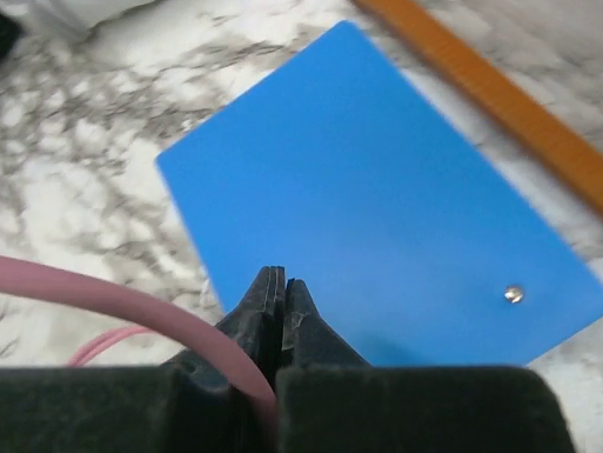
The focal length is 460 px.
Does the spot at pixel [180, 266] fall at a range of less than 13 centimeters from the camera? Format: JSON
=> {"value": false}
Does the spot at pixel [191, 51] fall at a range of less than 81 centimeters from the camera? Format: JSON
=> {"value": true}
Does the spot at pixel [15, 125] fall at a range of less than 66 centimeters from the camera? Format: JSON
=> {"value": true}
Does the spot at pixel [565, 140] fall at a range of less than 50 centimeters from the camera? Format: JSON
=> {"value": true}
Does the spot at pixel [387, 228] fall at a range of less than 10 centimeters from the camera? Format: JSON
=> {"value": false}
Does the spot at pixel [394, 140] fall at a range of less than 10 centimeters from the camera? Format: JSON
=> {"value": false}
